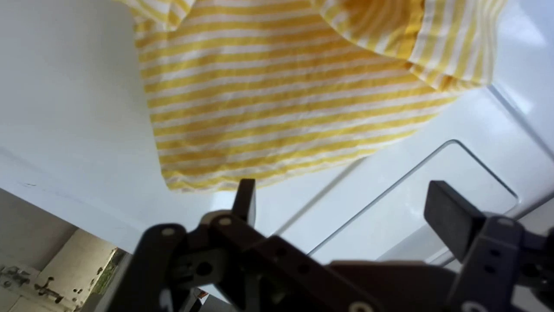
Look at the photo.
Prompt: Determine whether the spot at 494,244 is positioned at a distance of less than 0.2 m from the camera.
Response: yes

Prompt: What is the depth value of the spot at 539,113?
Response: 0.23 m

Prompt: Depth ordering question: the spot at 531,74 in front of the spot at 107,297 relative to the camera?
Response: yes

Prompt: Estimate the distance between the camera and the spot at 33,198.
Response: 0.27 m

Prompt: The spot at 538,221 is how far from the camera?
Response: 0.26 m

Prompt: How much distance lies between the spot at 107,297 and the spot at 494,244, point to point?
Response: 0.44 m

